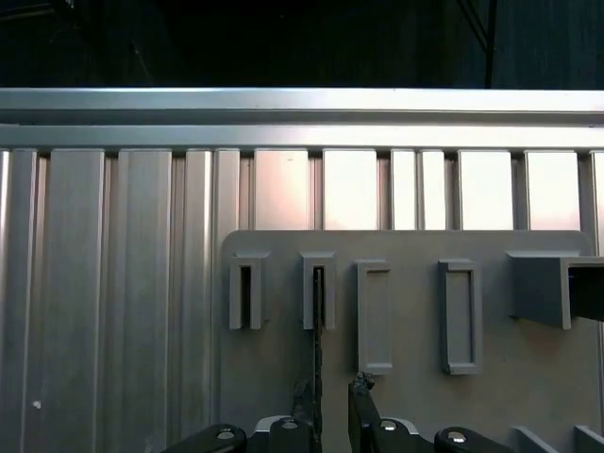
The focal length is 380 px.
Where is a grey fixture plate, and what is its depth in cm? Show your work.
Location: (535, 381)
Opposite edges: (221, 341), (596, 341)
Size in the image = 596 − 221 = 375 px
Physical size ≈ 20.9 cm
Depth = focal length × physical size ÷ size in the image = 380 × 20.9 ÷ 375 = 21.2 cm
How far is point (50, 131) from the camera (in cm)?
21.4
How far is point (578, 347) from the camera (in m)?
0.206
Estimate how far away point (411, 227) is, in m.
0.213
